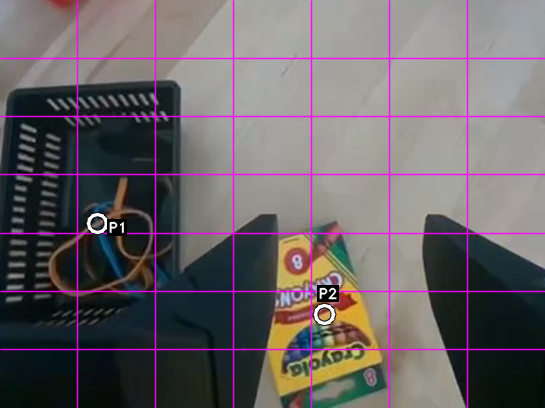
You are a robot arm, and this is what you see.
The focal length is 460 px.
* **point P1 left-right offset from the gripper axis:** Left: 152 millimetres
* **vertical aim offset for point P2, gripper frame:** Down: 149 millimetres
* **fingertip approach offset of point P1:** 179 millimetres
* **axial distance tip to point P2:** 157 millimetres
